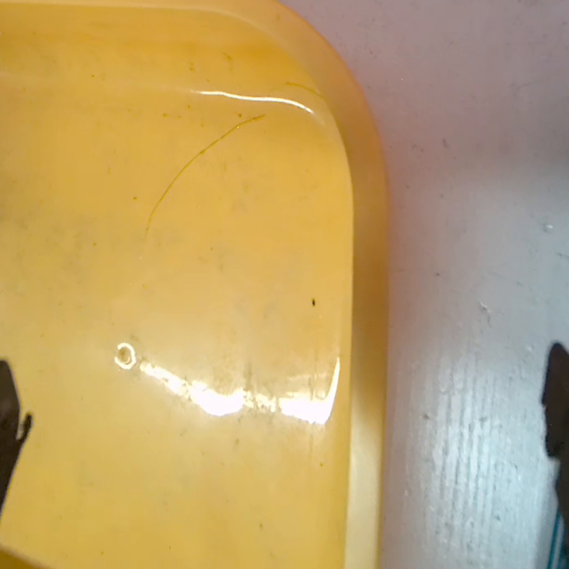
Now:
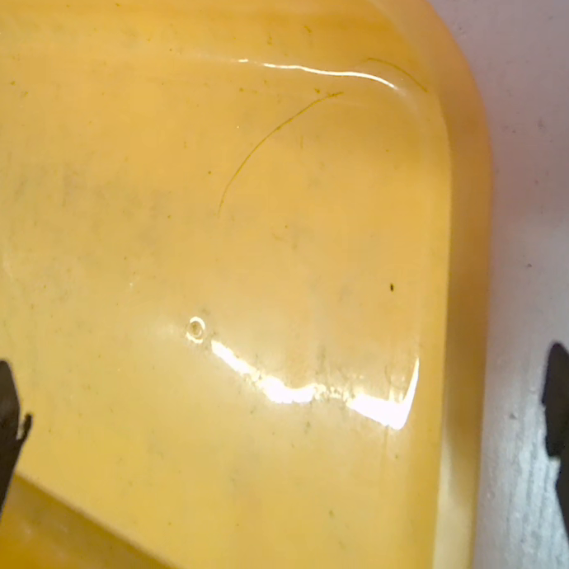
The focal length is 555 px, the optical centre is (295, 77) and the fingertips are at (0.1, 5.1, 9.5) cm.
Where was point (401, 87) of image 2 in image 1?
[317, 112]
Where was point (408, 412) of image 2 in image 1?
[329, 420]
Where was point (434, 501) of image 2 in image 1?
[350, 504]
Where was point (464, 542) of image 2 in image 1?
[382, 539]
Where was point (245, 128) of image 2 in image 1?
[169, 153]
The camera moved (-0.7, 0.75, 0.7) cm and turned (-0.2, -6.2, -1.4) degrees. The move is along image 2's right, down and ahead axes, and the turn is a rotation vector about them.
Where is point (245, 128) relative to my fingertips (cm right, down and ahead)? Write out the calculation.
In image 1: (169, 153)
Lens distortion: small, but non-square pixels can throw off triangulation
Depth ≈ 21.7 cm
Right of the camera = (x − centre x) × depth / focal length = (245 − 295) × 21.7 / 555 = -2.0 cm
Down from the camera = (y − centre y) × depth / focal length = (128 − 77) × 21.7 / 555 = 2.0 cm
From the fingertips = (right, down, depth) − fingertips = (-2.0, 2.0, 21.7) − (0.1, 5.1, 9.5) = (-2.1, -3.1, 12.2) cm
Between the fingers? no
